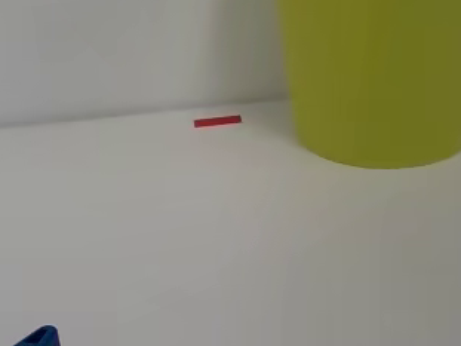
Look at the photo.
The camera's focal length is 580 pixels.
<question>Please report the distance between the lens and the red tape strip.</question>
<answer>57.2 cm</answer>
